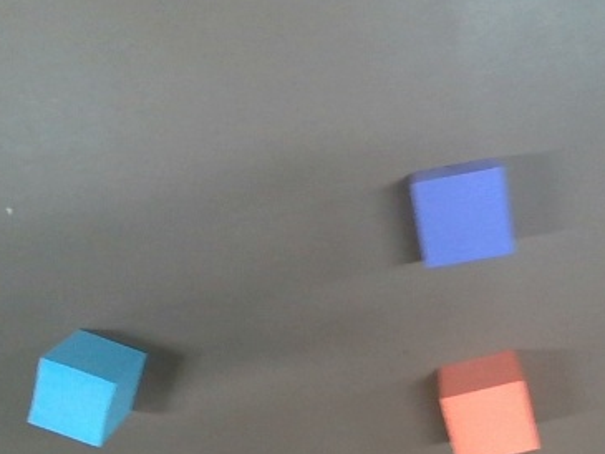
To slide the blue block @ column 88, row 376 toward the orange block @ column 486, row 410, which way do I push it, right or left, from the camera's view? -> right
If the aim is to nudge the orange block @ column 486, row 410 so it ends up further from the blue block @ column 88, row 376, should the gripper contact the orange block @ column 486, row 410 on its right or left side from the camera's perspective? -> left
